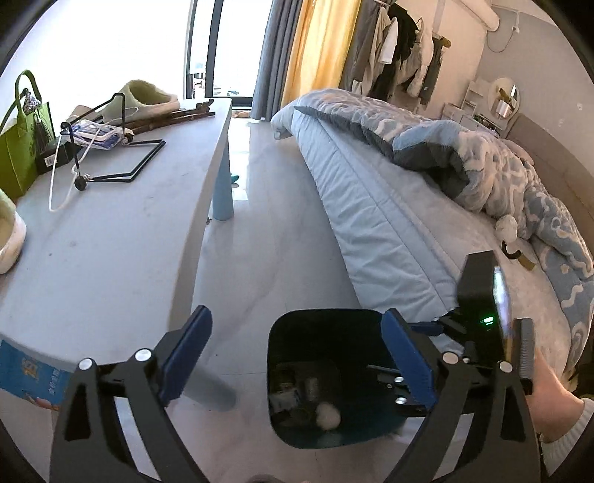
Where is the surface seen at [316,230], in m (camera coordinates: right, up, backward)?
(0.086, 0.064, -0.903)

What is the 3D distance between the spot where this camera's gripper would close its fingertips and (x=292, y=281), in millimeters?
600

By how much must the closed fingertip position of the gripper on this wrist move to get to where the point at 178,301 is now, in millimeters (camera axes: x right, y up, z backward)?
(-91, -8, -28)

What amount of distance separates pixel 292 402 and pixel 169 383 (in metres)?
0.504

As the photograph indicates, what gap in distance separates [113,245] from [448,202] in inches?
20.11

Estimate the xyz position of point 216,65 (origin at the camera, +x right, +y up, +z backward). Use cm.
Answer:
(-71.8, 165.8, -151.4)

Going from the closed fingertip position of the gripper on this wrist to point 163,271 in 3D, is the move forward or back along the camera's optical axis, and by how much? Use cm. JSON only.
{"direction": "forward", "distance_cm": 3.3}

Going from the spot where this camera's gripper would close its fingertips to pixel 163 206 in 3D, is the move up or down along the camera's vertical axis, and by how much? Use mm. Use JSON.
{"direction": "up", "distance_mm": 78}

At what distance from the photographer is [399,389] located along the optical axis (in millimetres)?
154

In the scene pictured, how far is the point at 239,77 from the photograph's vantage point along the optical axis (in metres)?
1.674

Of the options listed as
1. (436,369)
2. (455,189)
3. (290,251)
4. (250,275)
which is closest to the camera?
(436,369)

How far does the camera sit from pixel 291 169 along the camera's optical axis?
3.964 feet

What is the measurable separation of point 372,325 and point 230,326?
388 millimetres

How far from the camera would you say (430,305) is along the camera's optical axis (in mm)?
294

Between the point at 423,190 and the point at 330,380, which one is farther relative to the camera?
the point at 330,380

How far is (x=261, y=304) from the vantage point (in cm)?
65.1

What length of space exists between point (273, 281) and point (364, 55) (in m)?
1.688

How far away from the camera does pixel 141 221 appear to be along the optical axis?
19.4cm

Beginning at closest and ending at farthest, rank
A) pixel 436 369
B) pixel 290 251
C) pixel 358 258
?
pixel 436 369 → pixel 358 258 → pixel 290 251

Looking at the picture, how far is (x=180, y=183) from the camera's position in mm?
245

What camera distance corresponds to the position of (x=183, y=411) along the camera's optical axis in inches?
15.66

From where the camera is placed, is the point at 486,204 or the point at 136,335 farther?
the point at 486,204

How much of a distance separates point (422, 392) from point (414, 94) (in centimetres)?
230.5

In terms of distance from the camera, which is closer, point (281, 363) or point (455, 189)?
point (455, 189)

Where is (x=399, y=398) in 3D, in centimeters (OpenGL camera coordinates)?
(8.6, -12.5, -14.3)

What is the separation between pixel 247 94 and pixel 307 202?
1.605 m

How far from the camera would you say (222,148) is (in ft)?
1.199
